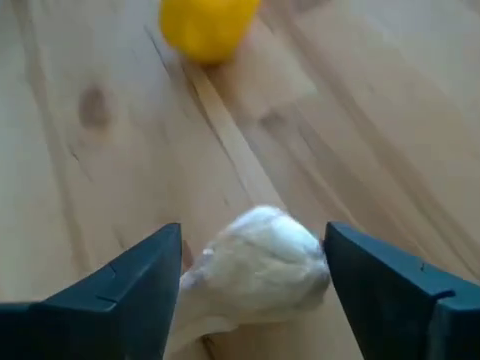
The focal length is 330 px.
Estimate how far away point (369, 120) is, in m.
0.148
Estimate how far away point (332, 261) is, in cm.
10.0
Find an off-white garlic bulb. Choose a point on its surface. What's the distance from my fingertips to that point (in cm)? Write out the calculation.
Where the fingertips would meet: pixel (260, 236), depth ≈ 10.9 cm
Off-white garlic bulb: pixel (255, 280), depth ≈ 9.8 cm
Ahead = object depth - fingertip depth = 9.8 - 10.9 = -1.1 cm
Right of the fingertips ≈ -0.3 cm
Down from the fingertips ≈ 1.2 cm
Total distance = √(ahead² + right² + down²) = √((-1.1)² + (-0.3)² + 1.2²) = 1.7 cm
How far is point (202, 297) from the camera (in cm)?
10.6
